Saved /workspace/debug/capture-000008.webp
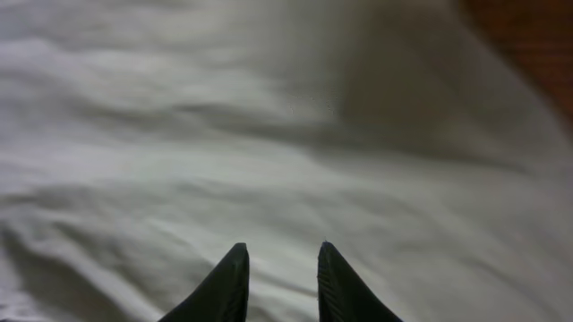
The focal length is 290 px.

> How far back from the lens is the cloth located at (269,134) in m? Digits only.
0.164
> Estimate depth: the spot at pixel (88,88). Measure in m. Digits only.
0.180
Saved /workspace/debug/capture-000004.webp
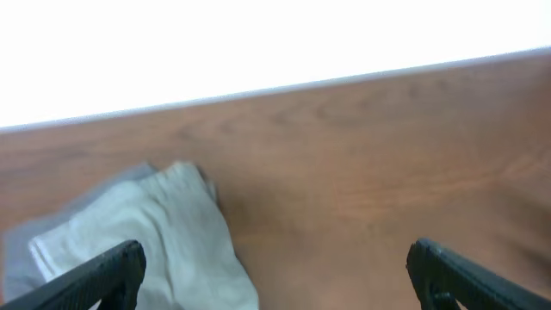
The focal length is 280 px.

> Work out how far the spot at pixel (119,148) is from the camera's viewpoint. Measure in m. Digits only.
0.530
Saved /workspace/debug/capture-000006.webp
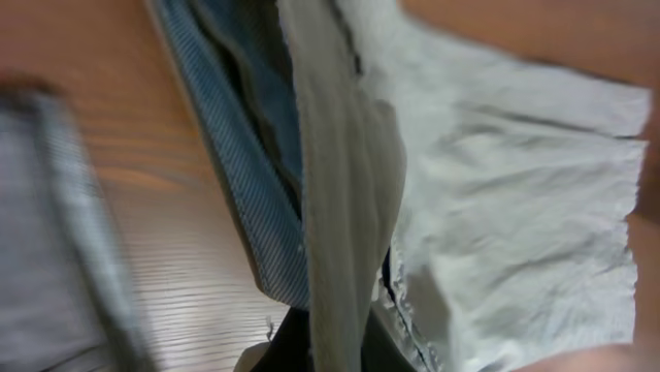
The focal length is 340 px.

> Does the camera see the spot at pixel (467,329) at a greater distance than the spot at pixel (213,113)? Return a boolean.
True
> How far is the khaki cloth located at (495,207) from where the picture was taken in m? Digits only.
0.333
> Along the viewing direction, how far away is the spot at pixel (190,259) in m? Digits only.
0.240
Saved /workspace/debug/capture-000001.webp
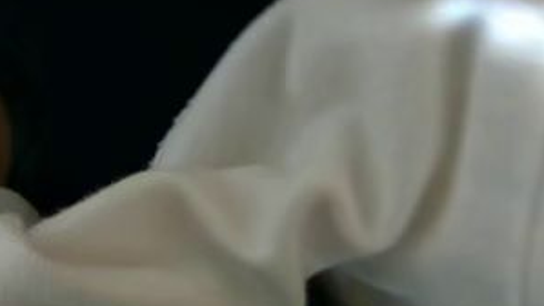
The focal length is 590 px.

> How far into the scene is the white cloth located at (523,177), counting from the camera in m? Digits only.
0.098
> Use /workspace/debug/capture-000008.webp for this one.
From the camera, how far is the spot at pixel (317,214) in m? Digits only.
0.167
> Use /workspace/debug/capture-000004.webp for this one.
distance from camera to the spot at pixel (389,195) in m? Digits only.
0.488
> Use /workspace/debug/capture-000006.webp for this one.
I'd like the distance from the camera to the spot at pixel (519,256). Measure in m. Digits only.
0.352
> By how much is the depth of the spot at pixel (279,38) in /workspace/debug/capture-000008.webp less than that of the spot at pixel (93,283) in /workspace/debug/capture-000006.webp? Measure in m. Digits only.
0.058
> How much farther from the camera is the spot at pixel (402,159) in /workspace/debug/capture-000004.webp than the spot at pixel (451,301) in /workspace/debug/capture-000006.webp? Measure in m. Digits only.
0.217
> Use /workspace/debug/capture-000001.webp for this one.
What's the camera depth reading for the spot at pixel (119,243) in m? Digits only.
0.092
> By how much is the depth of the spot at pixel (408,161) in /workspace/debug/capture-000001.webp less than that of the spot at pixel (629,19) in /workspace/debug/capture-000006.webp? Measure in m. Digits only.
0.287
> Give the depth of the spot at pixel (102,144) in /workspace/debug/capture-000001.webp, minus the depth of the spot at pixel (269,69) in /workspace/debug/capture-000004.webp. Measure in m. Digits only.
-0.510
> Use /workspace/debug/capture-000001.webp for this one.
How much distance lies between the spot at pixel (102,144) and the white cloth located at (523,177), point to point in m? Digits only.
0.072
